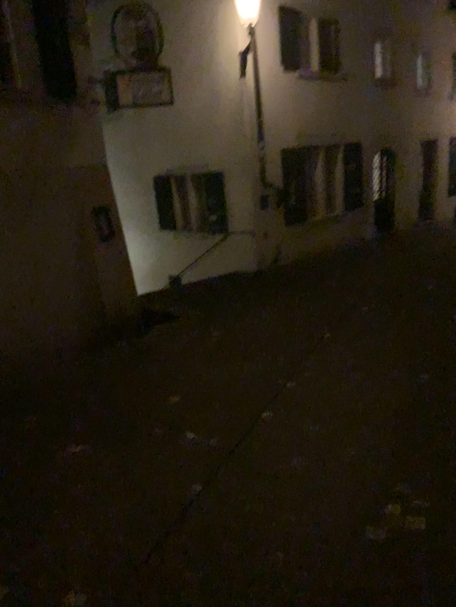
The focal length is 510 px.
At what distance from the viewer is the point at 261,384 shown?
184 inches

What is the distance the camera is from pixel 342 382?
458 cm

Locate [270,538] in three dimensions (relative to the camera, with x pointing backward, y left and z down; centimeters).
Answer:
(-241, -21, 115)

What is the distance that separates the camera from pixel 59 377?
192 inches

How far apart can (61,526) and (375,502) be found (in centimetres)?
162

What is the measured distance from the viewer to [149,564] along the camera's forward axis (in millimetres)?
2287

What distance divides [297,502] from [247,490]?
307mm

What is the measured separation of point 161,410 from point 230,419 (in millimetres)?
589

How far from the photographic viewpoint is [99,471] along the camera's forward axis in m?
3.13

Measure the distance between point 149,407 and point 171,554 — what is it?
6.10 feet

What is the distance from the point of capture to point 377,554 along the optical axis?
2.24 m

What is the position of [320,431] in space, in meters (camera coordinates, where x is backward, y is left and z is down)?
(-3.58, -0.66, 0.95)

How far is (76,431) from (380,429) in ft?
7.15

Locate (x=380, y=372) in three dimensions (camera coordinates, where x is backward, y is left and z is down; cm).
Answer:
(-471, -142, 70)

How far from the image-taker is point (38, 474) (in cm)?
311

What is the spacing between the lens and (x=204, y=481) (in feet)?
9.84

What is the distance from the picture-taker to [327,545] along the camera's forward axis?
232cm
